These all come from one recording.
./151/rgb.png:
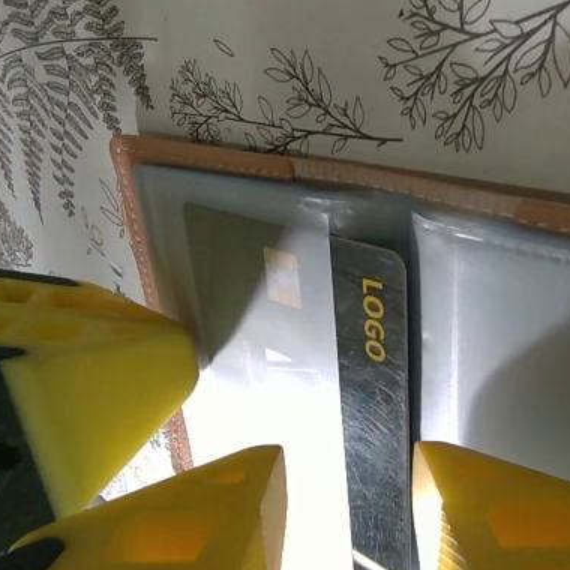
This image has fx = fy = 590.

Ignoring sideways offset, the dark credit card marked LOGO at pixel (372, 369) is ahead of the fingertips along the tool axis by 0.7 in.
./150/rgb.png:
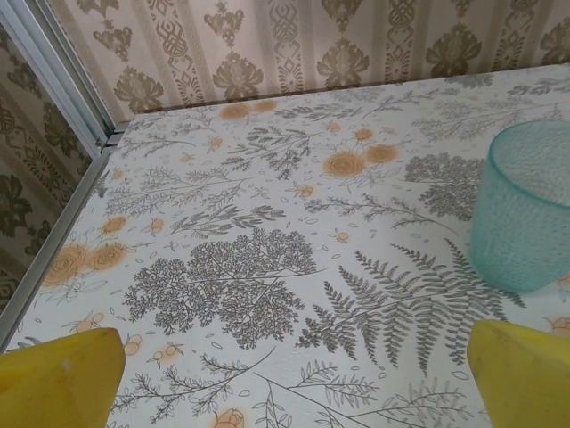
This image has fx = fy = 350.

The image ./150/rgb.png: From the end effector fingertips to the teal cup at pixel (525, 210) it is 6.1 in.
